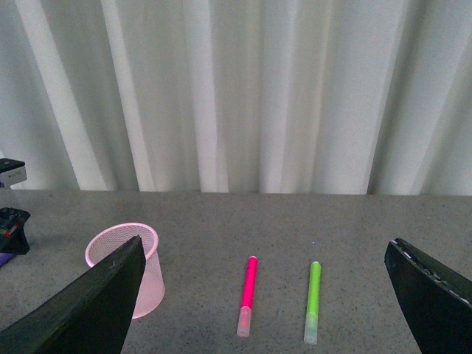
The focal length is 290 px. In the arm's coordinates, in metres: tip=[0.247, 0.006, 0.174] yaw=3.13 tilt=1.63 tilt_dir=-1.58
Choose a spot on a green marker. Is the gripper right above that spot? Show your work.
Green marker: pixel (315, 269)
Where the gripper would land: below the image
Offset right in the image ≈ 0.103 m
Offset up in the image ≈ 0.258 m
Image right, in the arm's axes = (cos(yaw), sin(yaw)) = (cos(3.13), sin(3.13)) = (-1.000, 0.012)
Image up, in the arm's axes = (-sin(yaw), cos(yaw)) = (-0.012, -1.000)
Move = offset right * image right + offset up * image up = 0.103 * (-1.000, 0.012) + 0.258 * (-0.012, -1.000) = (-0.106, -0.257) m
Goal = tip + move = (0.247, 0.006) + (-0.106, -0.257) = (0.141, -0.251) m
Length of the move = sqrt((-0.106)^2 + (-0.257)^2) = 0.278 m
Lined up (within 0.02 m)? 0.278 >= 0.02, so no
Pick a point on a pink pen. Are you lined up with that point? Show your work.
Pink pen: pixel (251, 272)
Where the gripper would land: below the image
Offset right in the image ≈ 0.006 m
Offset up in the image ≈ 0.249 m
Image right, in the arm's axes = (cos(yaw), sin(yaw)) = (cos(3.13), sin(3.13)) = (-1.000, 0.012)
Image up, in the arm's axes = (-sin(yaw), cos(yaw)) = (-0.012, -1.000)
Move = offset right * image right + offset up * image up = 0.006 * (-1.000, 0.012) + 0.249 * (-0.012, -1.000) = (-0.009, -0.249) m
Goal = tip + move = (0.247, 0.006) + (-0.009, -0.249) = (0.238, -0.243) m
Length of the move = sqrt((-0.009)^2 + (-0.249)^2) = 0.249 m
Lined up (within 0.02 m)? 0.249 >= 0.02, so no
